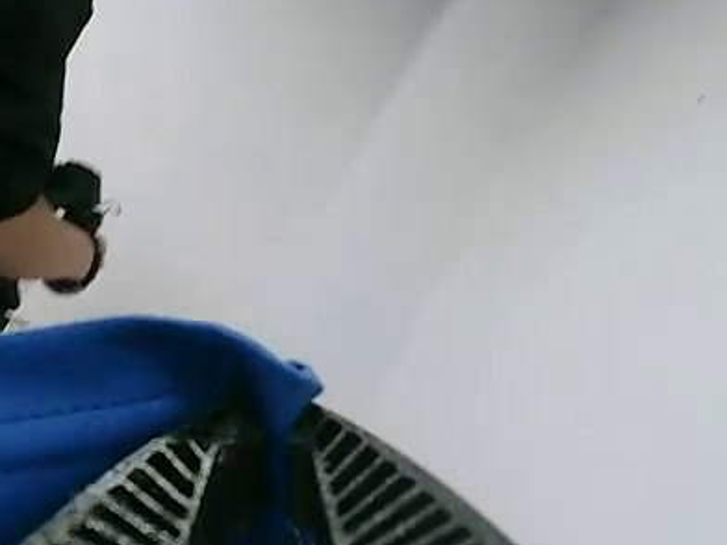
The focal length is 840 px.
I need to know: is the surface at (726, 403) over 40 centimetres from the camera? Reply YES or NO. YES
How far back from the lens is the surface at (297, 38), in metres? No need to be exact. 2.14 metres
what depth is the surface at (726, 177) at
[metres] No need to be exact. 1.06 metres
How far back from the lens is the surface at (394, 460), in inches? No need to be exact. 4 inches
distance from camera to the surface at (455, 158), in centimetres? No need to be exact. 185 centimetres
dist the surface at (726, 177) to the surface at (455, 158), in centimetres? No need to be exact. 83 centimetres
